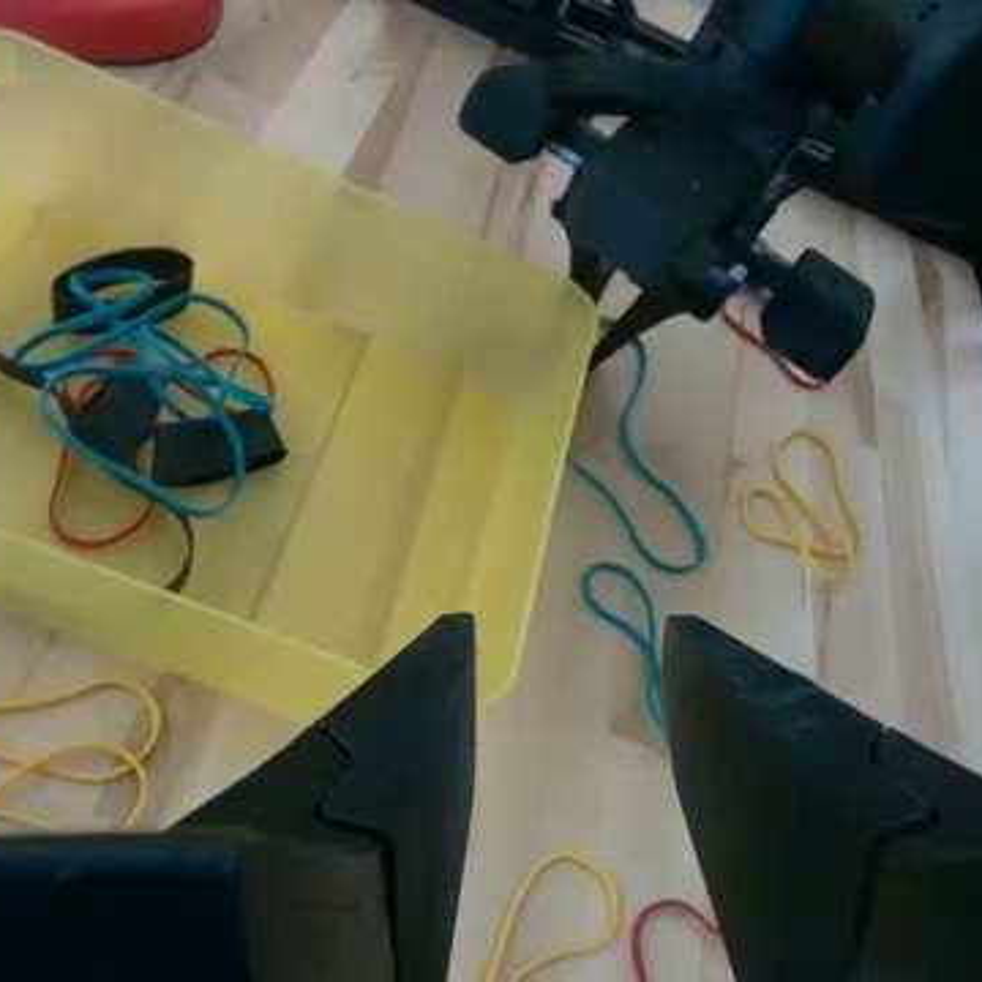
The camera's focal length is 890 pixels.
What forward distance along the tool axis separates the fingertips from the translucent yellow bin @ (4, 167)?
275 mm
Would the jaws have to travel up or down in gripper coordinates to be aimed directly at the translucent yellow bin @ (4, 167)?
Up
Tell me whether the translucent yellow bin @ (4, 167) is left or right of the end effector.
Left
